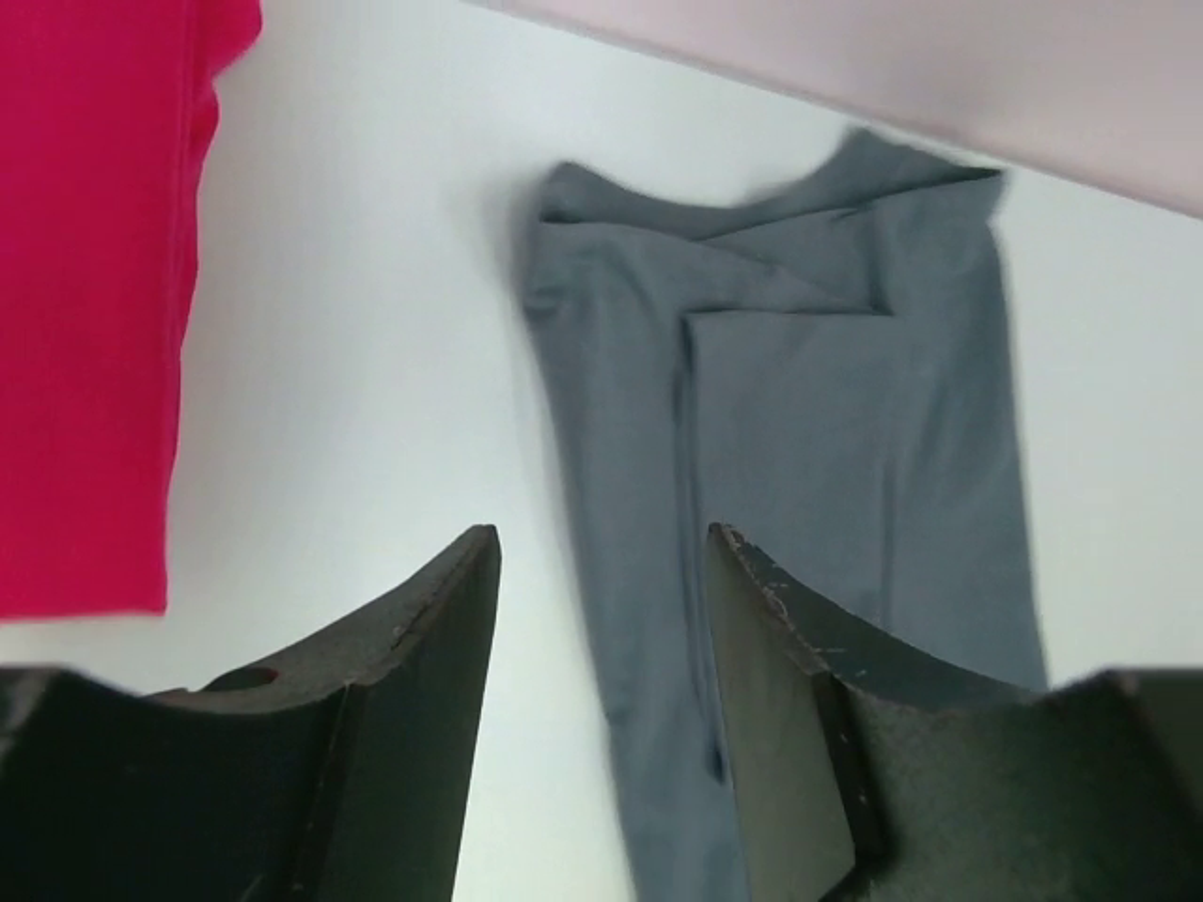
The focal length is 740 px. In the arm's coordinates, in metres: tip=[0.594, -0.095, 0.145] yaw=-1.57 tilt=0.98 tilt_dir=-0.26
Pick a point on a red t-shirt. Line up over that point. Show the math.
Red t-shirt: pixel (94, 282)
Spot straight below the gripper: (472, 514)
Error right in the image ≈ -0.117 m
Error up in the image ≈ 0.071 m
Image right, in the arm's axes = (cos(yaw), sin(yaw)) = (cos(-1.57), sin(-1.57)) = (0.001, -1.000)
Image up, in the arm's axes = (-sin(yaw), cos(yaw)) = (1.000, 0.001)
Move = error right × image right + error up × image up = -0.117 × (0.001, -1.000) + 0.071 × (1.000, 0.001) = (0.071, 0.117) m
New position = tip + move = (0.594, -0.095) + (0.071, 0.117) = (0.665, 0.022) m
Distance to move = √(0.071² + 0.117²) = 0.137 m
Lined up before the move (within 0.02 m)? 0.137 ≥ 0.02, so no
